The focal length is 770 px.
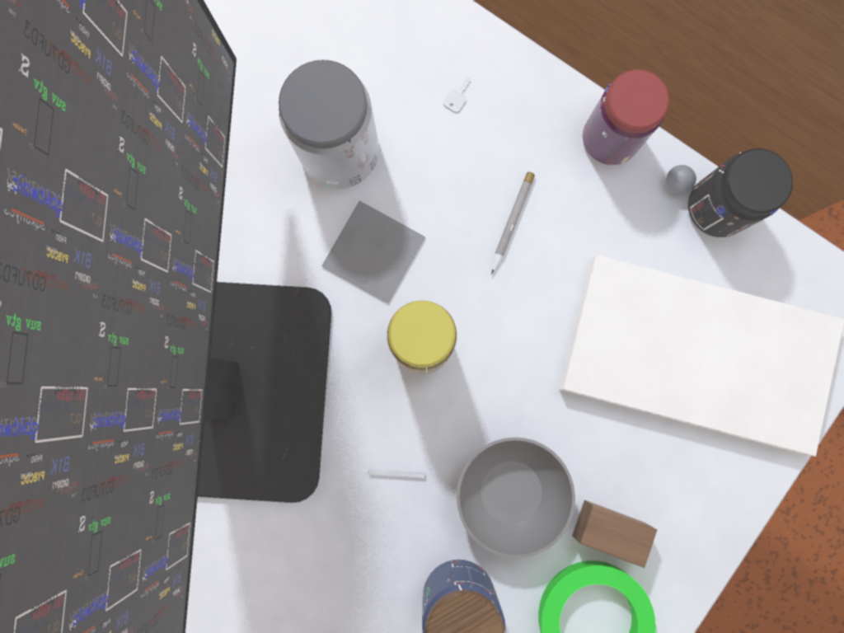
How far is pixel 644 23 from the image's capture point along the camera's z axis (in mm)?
1162

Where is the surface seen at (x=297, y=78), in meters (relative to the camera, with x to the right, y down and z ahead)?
(-0.110, -0.211, 0.679)

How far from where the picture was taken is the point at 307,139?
0.674m

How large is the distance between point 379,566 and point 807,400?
45.9 centimetres

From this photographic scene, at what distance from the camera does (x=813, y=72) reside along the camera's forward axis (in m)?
1.021

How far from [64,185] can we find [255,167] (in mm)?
449

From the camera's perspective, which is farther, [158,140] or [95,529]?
[158,140]

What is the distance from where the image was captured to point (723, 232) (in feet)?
2.554

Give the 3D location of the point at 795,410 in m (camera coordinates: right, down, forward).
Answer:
(0.372, 0.093, 0.762)

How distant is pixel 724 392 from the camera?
765mm

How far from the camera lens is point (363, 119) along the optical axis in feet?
2.235

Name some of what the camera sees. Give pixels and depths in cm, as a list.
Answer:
- jar [625, 116]: 70.5 cm

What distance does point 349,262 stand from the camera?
80.1cm

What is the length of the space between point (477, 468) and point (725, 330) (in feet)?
0.936

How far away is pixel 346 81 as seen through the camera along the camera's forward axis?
67.9cm

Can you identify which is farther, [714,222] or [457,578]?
[714,222]

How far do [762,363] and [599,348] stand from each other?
0.537 ft

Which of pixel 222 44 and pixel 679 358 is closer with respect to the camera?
pixel 222 44
